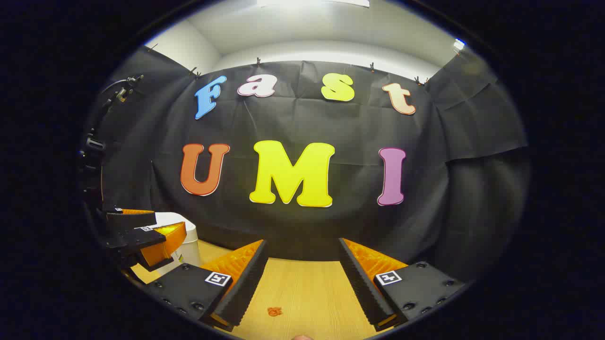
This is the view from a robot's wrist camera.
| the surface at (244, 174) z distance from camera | 69.9 cm |
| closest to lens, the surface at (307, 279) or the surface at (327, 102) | The surface at (307, 279) |
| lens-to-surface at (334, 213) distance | 69.2 cm |
